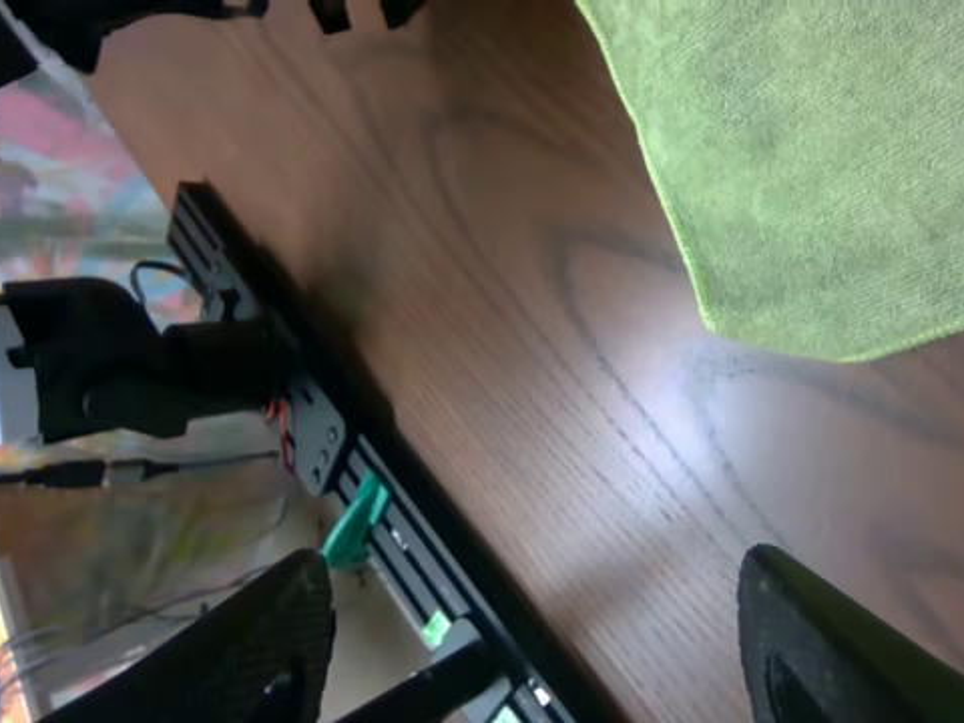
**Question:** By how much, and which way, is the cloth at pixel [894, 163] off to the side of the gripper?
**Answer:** 0.122 m to the right

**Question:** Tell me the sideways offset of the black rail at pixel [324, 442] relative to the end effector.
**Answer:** 0.129 m to the left

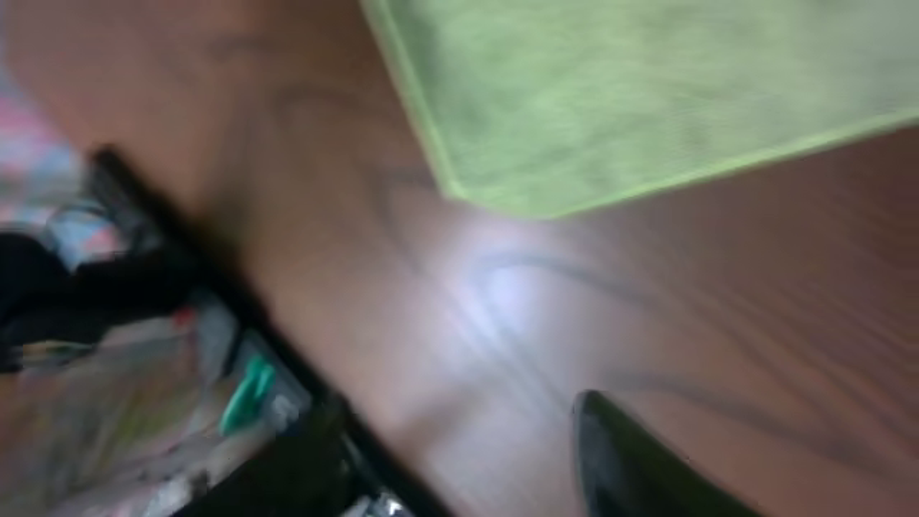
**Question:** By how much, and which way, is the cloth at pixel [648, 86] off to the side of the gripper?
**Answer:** 0.089 m to the right

